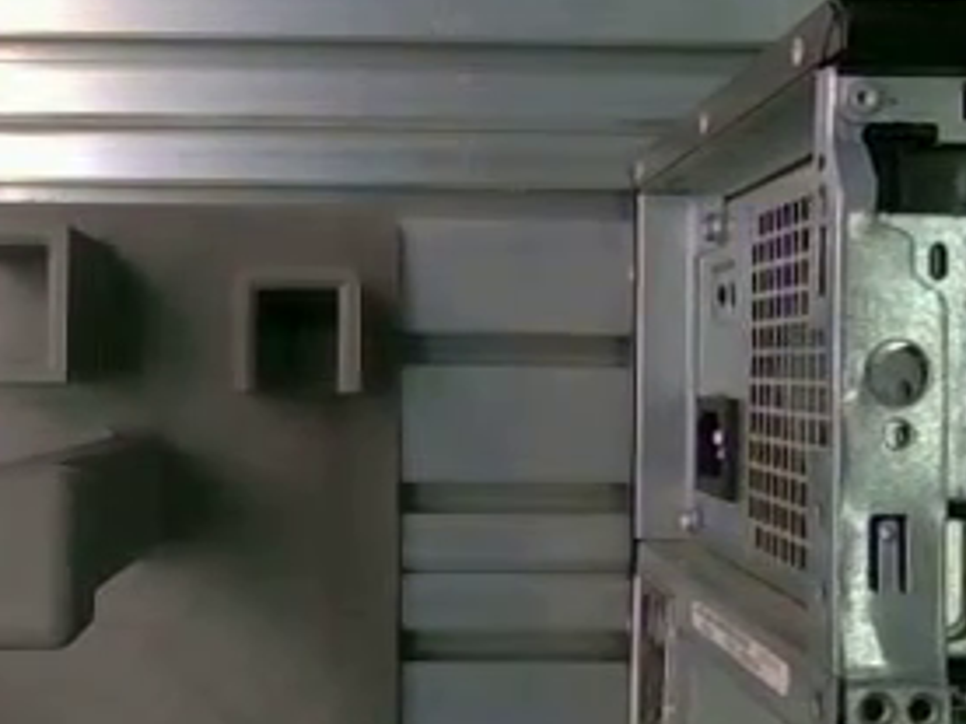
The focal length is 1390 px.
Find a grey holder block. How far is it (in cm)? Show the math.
Position in the image: (8, 543)
Opposite edges: (36, 459), (36, 648)
Span in pixels = 648 - 459 = 189 px
Actual span ≈ 3.1 cm
Depth = focal length · actual span / span in pixels = 1390 · 3.1 / 189 = 22.8 cm
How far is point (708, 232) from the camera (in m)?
0.339
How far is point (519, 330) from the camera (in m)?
0.375
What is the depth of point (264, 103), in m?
0.376
